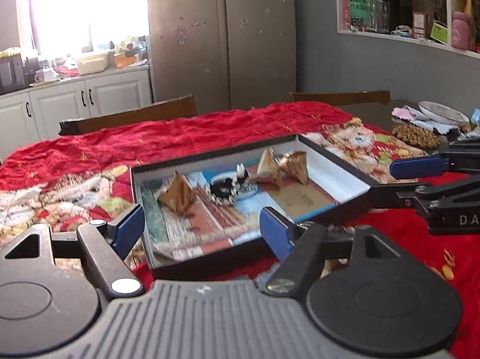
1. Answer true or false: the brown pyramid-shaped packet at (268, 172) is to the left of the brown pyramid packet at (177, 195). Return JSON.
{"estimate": "false"}
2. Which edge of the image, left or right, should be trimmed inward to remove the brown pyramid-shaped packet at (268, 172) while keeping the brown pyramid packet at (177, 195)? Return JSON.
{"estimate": "right"}
